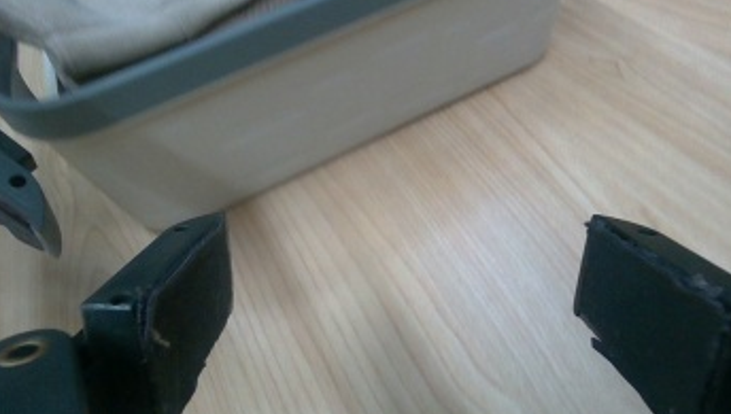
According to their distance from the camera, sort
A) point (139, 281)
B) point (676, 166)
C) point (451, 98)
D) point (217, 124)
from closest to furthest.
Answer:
1. point (139, 281)
2. point (217, 124)
3. point (676, 166)
4. point (451, 98)

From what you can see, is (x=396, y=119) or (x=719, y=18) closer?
(x=396, y=119)

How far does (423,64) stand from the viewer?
0.704 ft

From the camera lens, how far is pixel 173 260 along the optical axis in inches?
2.80

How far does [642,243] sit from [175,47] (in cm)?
17.4

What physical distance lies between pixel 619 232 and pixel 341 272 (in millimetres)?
130

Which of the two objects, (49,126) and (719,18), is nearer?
(49,126)

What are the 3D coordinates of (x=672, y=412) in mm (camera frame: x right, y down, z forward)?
(47, 31, 70)

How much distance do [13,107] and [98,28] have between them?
0.040 metres

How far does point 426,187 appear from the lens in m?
0.219

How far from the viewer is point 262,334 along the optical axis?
187 mm

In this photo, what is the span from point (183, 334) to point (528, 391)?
0.430ft

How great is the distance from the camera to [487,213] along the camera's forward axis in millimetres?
206

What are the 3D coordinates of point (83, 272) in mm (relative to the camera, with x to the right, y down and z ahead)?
(-135, 32, 217)

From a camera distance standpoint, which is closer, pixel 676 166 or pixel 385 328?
pixel 385 328

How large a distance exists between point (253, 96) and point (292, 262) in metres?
0.073

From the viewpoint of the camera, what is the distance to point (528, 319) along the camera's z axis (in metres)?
0.175

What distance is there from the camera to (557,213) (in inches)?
7.93

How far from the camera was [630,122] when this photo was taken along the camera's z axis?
0.743 feet

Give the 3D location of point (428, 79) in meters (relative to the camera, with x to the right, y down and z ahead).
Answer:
(0.030, -0.061, 0.224)

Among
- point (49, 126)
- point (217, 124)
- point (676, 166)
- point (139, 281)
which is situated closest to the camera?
point (139, 281)

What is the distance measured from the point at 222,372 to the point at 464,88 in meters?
0.178

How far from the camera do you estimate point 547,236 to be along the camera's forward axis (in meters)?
0.195
